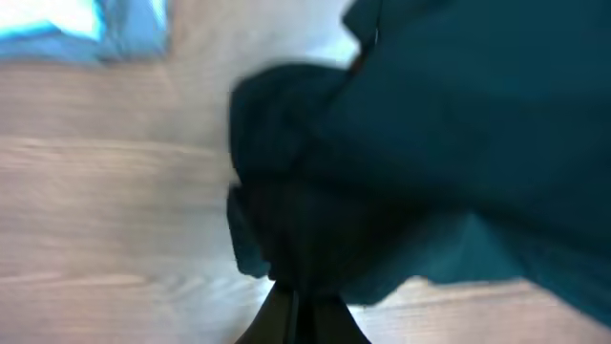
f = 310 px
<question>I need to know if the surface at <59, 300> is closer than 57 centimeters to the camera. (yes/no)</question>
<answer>yes</answer>
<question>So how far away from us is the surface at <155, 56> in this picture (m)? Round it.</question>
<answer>Maybe 0.33 meters.</answer>
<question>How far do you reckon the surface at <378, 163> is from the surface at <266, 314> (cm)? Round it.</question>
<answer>Looks like 29 centimeters.</answer>
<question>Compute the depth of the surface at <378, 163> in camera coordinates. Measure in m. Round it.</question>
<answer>Close to 0.34 meters.</answer>
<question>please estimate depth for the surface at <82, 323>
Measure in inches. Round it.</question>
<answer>That's 15 inches.</answer>
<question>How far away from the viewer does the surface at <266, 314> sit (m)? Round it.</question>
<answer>Roughly 0.06 meters from the viewpoint.</answer>
